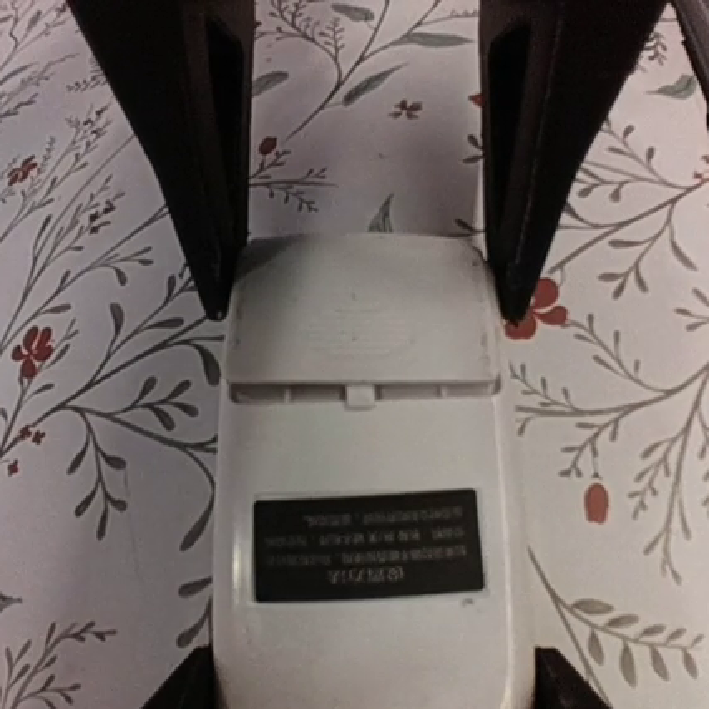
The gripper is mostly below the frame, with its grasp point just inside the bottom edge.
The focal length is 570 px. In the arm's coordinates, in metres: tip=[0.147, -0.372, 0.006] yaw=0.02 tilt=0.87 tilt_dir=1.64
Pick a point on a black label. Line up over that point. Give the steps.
Black label: at (372, 547)
Where the gripper would land: (375, 677)
Offset right in the image ≈ 0.000 m
Offset up in the image ≈ 0.022 m
Image right, in the arm's axes = (cos(yaw), sin(yaw)) = (cos(0.02), sin(0.02)) = (1.000, 0.020)
Image up, in the arm's axes = (-sin(yaw), cos(yaw)) = (-0.020, 1.000)
Move = offset right * image right + offset up * image up = 0.000 * (1.000, 0.020) + 0.022 * (-0.020, 1.000) = (0.000, 0.022) m
Target = tip + move = (0.147, -0.372) + (0.000, 0.022) = (0.147, -0.350) m
Distance to move = sqrt(0.000^2 + 0.022^2) = 0.022 m
Already lined up (within 0.02 m)? 0.022 >= 0.02, so no
